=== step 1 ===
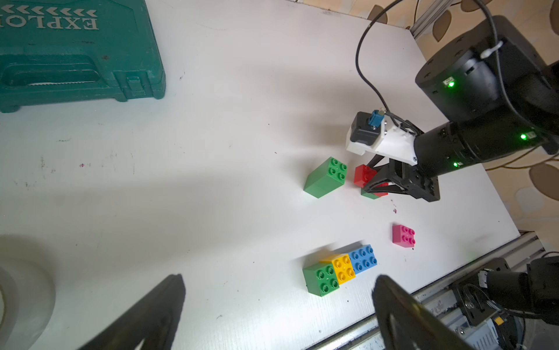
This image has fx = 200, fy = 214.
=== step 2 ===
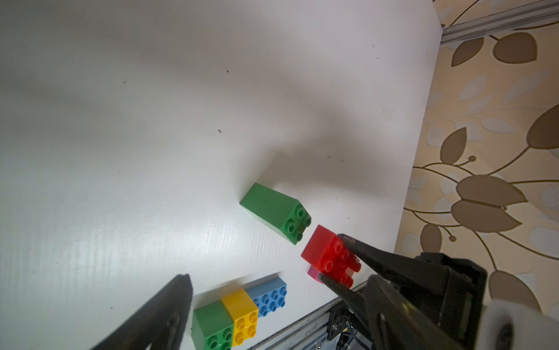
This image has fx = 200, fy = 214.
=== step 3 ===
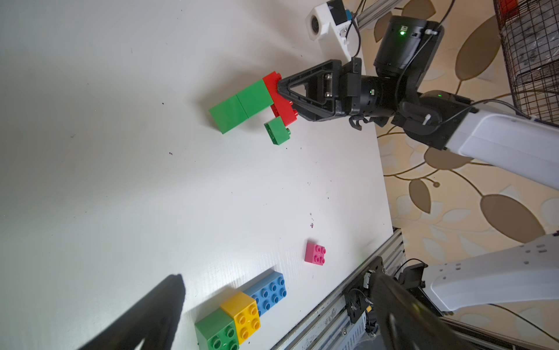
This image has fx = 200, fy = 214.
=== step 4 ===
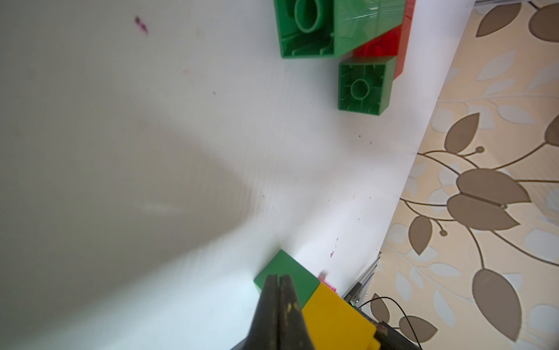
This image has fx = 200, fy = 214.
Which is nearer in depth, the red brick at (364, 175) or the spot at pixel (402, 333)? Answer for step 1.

The spot at pixel (402, 333).

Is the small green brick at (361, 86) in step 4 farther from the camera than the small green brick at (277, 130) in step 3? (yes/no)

No.

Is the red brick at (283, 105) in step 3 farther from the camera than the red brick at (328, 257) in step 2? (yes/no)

Yes.

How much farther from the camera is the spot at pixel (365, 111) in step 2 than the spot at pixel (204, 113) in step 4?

29.7 centimetres.

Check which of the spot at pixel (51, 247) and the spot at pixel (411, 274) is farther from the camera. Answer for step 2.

The spot at pixel (411, 274).

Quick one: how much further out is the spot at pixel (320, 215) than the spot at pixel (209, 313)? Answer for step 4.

Approx. 7.1 centimetres.

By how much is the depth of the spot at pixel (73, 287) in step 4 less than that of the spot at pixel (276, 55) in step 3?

30.8 centimetres.

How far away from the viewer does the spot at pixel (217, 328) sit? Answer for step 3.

Approx. 20.9 centimetres.

